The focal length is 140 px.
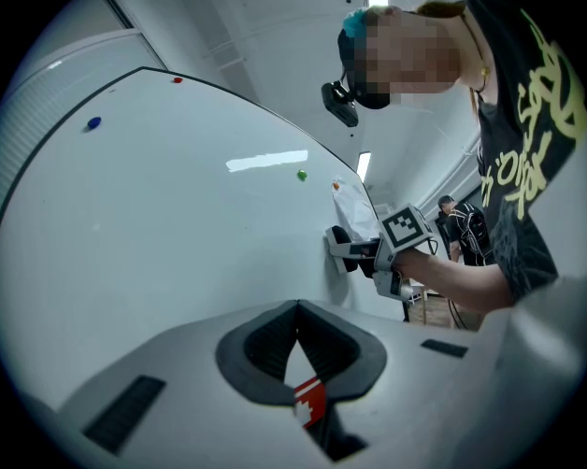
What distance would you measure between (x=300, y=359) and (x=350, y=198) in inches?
21.01

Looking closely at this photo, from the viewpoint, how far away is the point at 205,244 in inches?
6.60

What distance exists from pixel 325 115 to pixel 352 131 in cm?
56.2

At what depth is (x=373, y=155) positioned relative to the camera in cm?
239.1

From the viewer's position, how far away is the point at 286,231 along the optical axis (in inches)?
10.48

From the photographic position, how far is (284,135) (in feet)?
1.383

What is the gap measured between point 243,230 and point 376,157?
322.6 cm

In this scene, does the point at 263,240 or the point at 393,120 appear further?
the point at 393,120

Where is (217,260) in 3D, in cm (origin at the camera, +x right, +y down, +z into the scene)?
(-9.9, 3.4, 17.1)

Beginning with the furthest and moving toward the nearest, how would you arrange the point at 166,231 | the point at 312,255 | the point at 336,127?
the point at 336,127
the point at 312,255
the point at 166,231

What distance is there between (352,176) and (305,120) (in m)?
1.839

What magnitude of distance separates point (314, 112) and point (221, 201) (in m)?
2.397

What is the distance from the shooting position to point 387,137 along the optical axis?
1.991 metres

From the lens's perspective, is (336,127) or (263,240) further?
(336,127)

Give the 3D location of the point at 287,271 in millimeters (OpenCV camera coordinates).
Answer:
(-10, 62, 233)

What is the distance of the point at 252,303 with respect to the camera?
17.8 centimetres

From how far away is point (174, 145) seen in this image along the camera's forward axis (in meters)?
0.177

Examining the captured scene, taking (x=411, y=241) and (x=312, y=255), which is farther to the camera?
(x=312, y=255)

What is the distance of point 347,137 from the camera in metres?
2.106

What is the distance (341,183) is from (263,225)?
1.475ft

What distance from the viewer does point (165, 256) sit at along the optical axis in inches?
5.19

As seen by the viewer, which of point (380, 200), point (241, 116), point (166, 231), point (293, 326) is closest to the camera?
point (293, 326)

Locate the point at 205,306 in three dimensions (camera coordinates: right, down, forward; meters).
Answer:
(-0.104, 0.085, 0.140)
